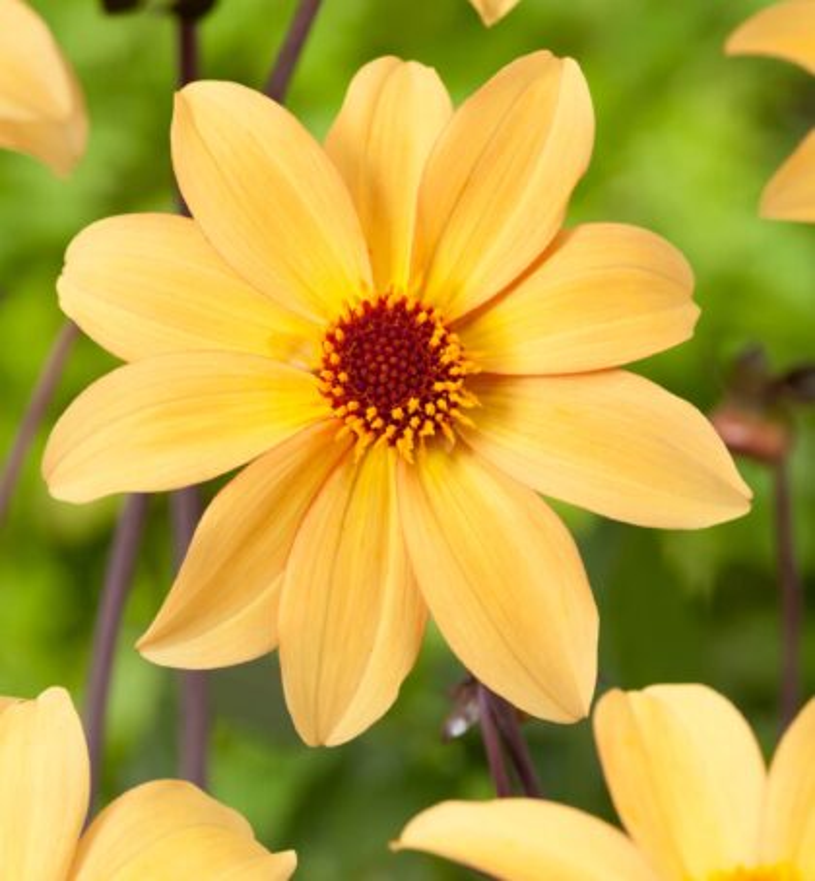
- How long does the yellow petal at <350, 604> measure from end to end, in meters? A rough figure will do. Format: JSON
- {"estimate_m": 0.04}
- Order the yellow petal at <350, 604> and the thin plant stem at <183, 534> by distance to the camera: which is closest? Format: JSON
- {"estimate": "yellow petal"}
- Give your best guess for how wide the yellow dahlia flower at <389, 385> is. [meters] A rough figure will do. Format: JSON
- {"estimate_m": 0.09}
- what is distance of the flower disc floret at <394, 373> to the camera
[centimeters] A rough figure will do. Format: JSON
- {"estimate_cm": 38}
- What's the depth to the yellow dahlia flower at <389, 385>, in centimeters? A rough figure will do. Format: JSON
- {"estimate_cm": 38}
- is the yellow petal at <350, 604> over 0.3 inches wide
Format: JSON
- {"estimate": true}
